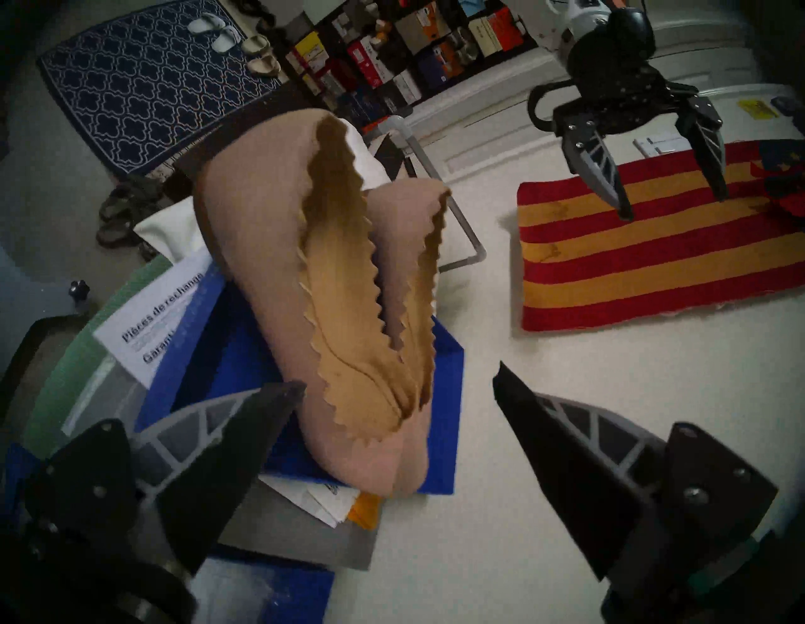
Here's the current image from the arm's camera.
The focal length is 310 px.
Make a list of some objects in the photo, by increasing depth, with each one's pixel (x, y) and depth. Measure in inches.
1. white paper: [138, 335]; 5.2 in
2. blue box: [218, 348]; 6.2 in
3. white paper: [296, 492]; 7.8 in
4. white paper: [338, 501]; 8.8 in
5. grey metal frame: [396, 123]; 14.9 in
6. dark brown sandal: [116, 233]; 33.4 in
7. dark brown sandal: [117, 206]; 33.6 in
8. red box: [502, 22]; 51.3 in
9. white sandal: [229, 37]; 53.5 in
10. beige sandal: [256, 45]; 59.1 in
11. beige sandal: [267, 65]; 61.7 in
12. red box: [356, 50]; 62.6 in

